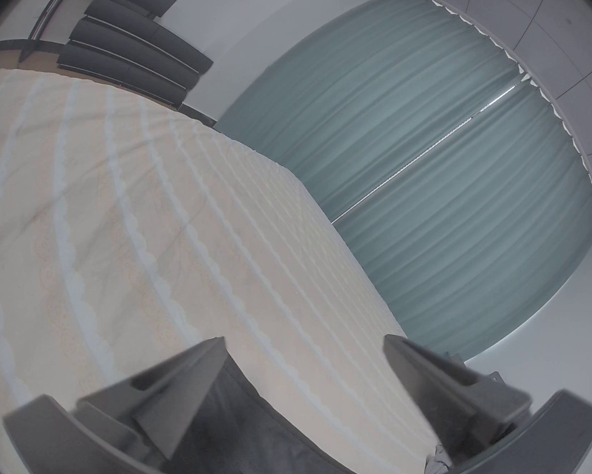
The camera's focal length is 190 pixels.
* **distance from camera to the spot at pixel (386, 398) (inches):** 13.0
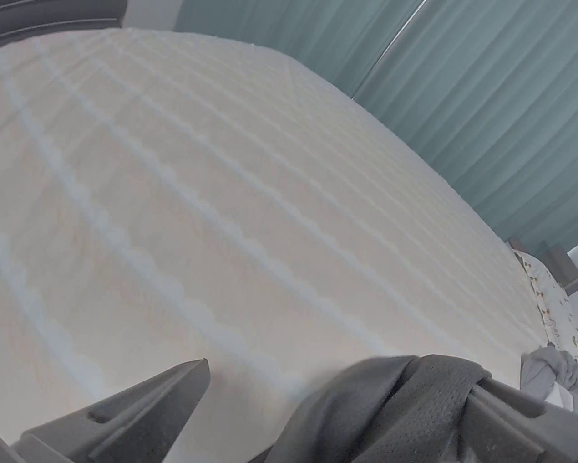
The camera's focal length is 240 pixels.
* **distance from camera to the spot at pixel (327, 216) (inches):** 11.5
